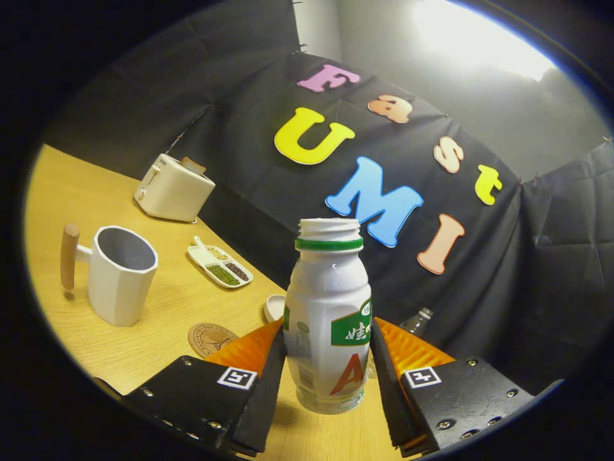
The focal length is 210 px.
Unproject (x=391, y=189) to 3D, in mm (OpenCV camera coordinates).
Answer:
(353, -201, 820)

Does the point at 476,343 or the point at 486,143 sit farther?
the point at 486,143

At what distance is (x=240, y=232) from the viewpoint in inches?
34.52

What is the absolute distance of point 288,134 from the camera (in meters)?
0.89

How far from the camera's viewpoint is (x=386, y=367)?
0.07m

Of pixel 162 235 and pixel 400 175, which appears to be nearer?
pixel 162 235

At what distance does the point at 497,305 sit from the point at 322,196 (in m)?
0.95

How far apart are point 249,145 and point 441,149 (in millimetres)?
937

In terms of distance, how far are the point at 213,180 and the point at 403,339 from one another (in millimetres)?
1025

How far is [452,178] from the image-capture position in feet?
2.60

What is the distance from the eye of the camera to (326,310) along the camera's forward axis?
0.10 meters

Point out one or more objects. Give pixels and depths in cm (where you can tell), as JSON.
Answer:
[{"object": "round coaster", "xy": [210, 339], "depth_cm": 24.9}, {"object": "white cup", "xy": [119, 276]}, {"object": "wooden desk", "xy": [110, 191]}]

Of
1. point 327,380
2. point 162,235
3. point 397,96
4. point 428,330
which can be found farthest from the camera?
point 397,96

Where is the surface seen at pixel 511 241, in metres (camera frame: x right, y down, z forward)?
(0.987, 0.049, 0.655)

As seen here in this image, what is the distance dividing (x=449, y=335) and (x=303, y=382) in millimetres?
927

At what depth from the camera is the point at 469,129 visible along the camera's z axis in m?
0.80

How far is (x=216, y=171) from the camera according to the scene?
0.92 metres

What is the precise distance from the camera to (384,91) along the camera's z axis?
0.87 metres
